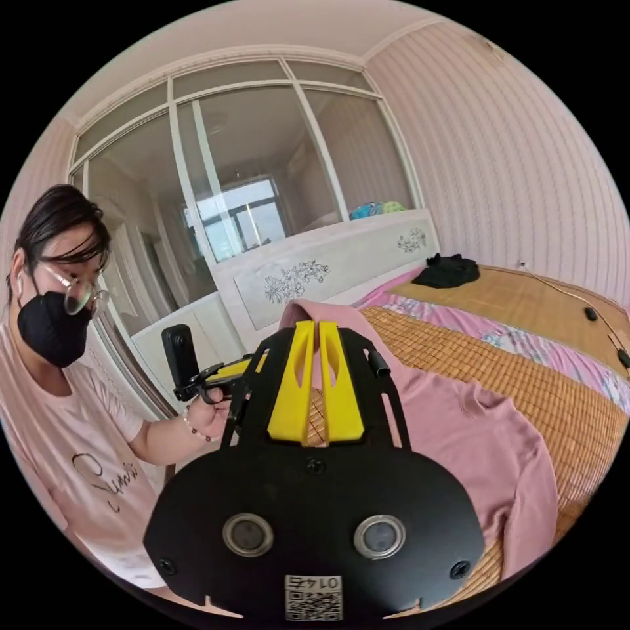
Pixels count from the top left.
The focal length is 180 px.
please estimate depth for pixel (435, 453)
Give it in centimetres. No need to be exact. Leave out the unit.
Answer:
35
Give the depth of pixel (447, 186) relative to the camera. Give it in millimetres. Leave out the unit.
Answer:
1170
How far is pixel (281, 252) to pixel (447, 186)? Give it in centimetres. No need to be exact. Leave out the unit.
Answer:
165
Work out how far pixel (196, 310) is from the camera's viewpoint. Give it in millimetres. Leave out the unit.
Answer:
1118
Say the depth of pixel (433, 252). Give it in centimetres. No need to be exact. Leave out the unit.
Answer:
155
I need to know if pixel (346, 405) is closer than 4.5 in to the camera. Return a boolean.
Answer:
true
